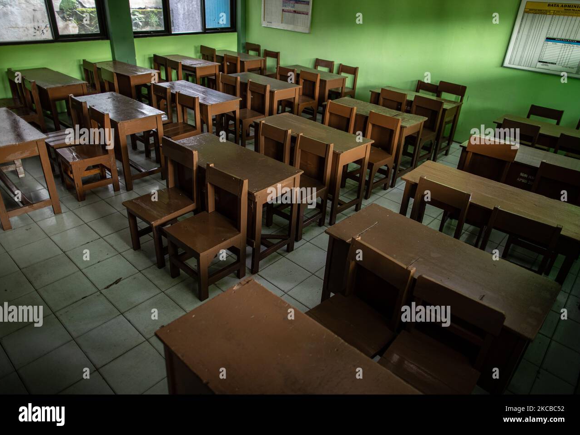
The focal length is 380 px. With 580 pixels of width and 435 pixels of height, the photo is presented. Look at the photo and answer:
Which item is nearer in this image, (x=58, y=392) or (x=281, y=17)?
(x=58, y=392)

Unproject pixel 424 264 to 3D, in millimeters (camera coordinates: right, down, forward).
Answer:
(820, 287, 2336)

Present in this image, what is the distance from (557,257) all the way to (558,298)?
0.73 meters

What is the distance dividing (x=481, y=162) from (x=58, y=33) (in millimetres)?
6708

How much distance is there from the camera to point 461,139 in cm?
642

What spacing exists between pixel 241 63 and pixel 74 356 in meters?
6.38

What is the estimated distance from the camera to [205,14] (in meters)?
8.13

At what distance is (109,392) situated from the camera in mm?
2323

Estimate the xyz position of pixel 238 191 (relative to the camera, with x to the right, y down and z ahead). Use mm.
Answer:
(-384, -193, 2845)

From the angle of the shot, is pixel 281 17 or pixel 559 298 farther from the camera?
pixel 281 17

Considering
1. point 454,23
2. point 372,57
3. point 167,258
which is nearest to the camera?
point 167,258

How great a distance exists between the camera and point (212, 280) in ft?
9.91

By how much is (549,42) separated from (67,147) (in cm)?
627

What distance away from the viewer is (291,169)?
11.1 ft

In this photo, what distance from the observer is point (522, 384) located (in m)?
2.54

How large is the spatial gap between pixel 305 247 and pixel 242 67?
16.8 ft

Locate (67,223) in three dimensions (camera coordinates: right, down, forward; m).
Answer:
(-2.23, 0.06, 3.86)

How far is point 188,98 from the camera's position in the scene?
15.3 feet

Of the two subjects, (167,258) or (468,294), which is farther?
(167,258)

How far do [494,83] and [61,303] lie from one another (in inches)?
244

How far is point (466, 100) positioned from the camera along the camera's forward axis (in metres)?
6.11

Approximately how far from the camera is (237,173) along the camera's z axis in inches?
126
